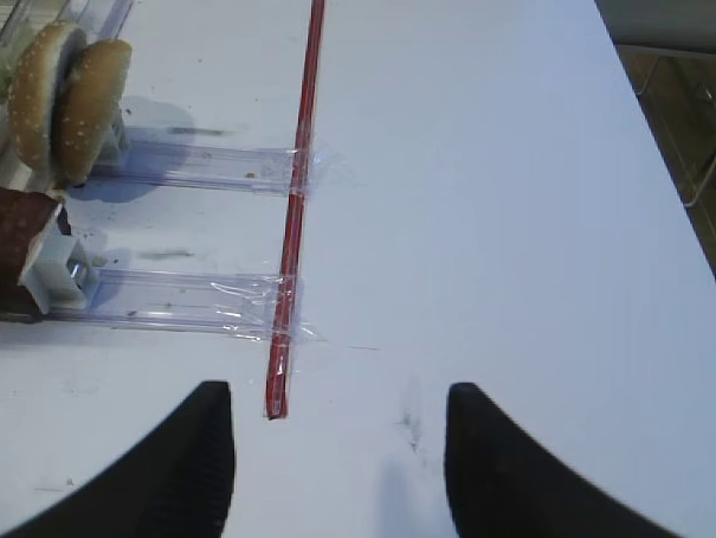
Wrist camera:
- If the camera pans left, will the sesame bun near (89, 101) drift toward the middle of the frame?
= yes
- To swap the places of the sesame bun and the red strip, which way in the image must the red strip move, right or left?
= left
